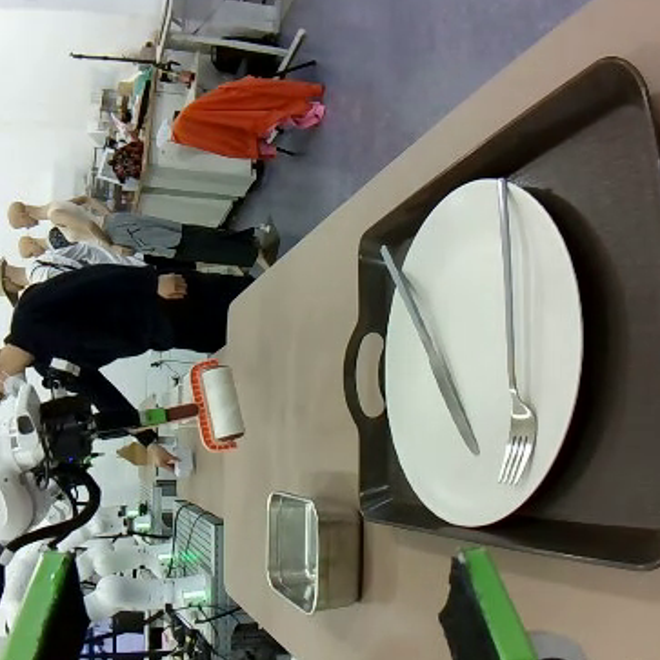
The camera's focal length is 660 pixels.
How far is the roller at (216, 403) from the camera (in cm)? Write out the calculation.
Real span: about 13.0 cm
Edges: (208, 360), (225, 447)
Span in the image = sqrt((225 - 208)^2 + (447 - 360)^2) = 89 px
Depth = focal length * real span / span in the image = 660 * 13.0 / 89 = 96.4 cm
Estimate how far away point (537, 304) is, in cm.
41.2
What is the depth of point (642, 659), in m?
0.320
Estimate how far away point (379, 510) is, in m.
0.625
